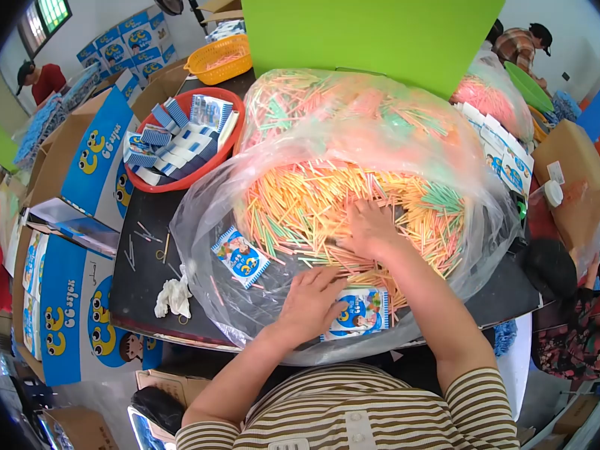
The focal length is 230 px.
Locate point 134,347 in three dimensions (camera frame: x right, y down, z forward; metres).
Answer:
(-0.440, 0.320, 0.430)

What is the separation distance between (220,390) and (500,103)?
100.9 centimetres

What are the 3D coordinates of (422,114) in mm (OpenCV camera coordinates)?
(262, -239, 409)

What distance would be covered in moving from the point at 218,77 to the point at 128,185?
1.349 ft

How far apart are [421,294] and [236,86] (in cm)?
71.2

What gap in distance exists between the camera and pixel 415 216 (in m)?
0.432

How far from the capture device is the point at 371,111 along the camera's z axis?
1.324ft

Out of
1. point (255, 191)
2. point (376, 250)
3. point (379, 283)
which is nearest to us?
point (376, 250)

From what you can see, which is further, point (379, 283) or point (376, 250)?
point (379, 283)

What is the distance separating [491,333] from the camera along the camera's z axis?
36.5 cm

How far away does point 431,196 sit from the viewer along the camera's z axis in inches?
16.65

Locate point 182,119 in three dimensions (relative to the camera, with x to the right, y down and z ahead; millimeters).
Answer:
(-266, -235, 434)

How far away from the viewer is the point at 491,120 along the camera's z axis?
50.4cm

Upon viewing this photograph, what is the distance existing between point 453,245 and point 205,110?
0.601m

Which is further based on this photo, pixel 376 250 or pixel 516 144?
pixel 516 144

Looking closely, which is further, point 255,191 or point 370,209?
point 255,191

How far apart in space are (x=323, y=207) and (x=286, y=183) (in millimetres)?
82

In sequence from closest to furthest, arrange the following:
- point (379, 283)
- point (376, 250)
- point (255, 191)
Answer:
point (376, 250), point (379, 283), point (255, 191)

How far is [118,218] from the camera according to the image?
43.1 centimetres

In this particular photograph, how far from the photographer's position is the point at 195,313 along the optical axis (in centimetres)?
38.0

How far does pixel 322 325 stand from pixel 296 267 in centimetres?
12.5

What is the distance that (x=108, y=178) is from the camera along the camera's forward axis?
0.389 metres

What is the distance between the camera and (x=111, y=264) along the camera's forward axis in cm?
40.1
